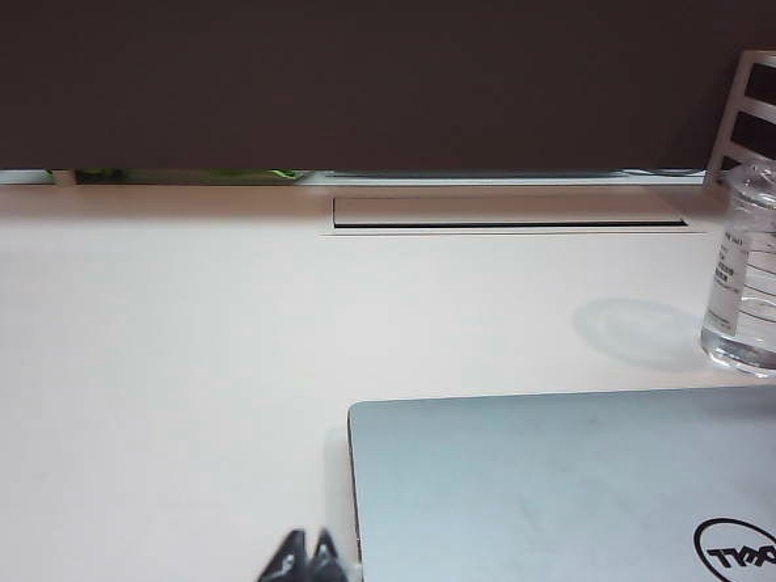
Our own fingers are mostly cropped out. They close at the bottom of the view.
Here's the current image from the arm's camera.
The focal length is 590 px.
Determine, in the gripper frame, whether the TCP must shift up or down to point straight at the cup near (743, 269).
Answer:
Down.
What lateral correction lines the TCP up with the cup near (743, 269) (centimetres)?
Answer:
23.9 centimetres to the right.
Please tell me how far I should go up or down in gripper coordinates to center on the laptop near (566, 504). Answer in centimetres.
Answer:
12.6 centimetres down.
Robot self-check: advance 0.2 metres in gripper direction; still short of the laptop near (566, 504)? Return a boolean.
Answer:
False
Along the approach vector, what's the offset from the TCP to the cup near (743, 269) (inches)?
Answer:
10.8 inches.
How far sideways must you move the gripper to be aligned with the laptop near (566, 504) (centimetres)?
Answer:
9.8 centimetres to the right.
